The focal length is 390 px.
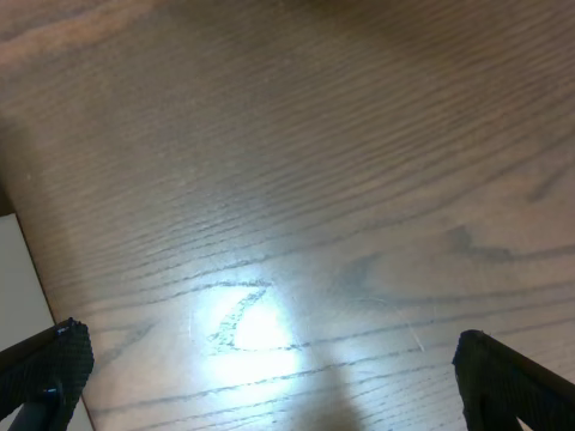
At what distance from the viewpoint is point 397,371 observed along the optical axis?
27.6 centimetres

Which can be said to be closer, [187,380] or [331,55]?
[331,55]

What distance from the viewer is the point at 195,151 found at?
0.785 feet

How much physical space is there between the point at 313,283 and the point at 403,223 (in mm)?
70

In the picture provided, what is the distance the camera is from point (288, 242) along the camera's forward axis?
0.831 feet

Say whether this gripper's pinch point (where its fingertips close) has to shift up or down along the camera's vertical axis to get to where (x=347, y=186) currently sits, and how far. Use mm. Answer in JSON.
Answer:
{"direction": "up", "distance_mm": 53}

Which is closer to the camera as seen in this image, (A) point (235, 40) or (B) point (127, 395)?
(A) point (235, 40)

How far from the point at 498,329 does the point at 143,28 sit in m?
0.298

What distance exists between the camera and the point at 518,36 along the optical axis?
224mm

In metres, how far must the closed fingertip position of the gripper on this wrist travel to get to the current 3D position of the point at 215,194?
0.164

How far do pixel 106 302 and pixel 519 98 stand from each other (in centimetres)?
29.3

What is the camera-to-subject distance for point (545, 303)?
0.263 meters

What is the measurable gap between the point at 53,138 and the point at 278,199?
0.483ft

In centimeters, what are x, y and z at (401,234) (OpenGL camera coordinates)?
(7.3, -1.2, -25.2)

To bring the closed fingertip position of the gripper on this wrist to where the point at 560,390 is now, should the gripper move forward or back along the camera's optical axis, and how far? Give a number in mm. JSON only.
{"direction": "back", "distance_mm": 28}

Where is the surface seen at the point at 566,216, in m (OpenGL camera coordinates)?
(0.173, 0.000, -0.249)

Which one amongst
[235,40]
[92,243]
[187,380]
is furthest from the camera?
[187,380]

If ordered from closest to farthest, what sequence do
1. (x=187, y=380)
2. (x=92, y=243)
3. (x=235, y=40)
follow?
(x=235, y=40) < (x=92, y=243) < (x=187, y=380)

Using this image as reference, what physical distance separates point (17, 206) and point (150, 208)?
9.0 cm

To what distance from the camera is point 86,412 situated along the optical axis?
11.28 inches

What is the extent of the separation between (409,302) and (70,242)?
0.231 metres

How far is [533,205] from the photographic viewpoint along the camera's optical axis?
24.7 cm

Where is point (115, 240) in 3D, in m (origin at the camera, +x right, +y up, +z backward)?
(-0.114, -0.016, -0.253)

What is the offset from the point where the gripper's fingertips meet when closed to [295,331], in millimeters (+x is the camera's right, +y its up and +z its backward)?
(10, -45, -174)

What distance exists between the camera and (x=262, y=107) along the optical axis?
233 mm

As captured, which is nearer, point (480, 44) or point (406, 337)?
point (480, 44)

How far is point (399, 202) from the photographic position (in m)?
0.247
